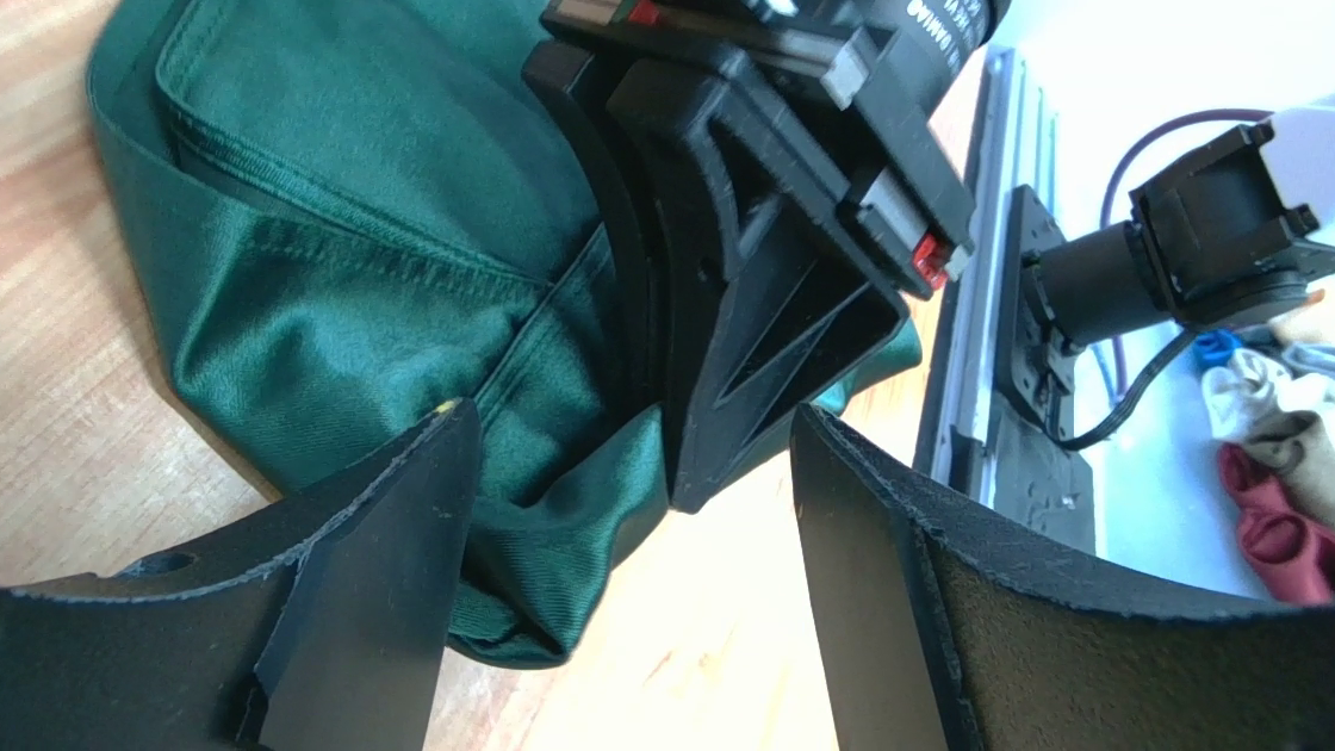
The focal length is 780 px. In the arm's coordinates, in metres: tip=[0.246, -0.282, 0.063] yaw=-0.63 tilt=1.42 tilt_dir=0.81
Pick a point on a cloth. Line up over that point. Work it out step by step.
Cloth: pixel (368, 248)
Going straight down, the gripper lands at: (497, 487)
Error right in the image ≈ -0.042 m
Error up in the image ≈ 0.050 m
Image right, in the arm's axes = (cos(yaw), sin(yaw)) = (cos(-0.63), sin(-0.63)) = (0.808, -0.589)
Image up, in the arm's axes = (-sin(yaw), cos(yaw)) = (0.589, 0.808)
Move = error right × image right + error up × image up = -0.042 × (0.808, -0.589) + 0.050 × (0.589, 0.808) = (-0.004, 0.065) m
Target = tip + move = (0.246, -0.282) + (-0.004, 0.065) = (0.242, -0.217) m
Length of the move = √((-0.004)² + 0.065²) = 0.065 m
Lined up before the move (within 0.02 m)? 0.065 ≥ 0.02, so no
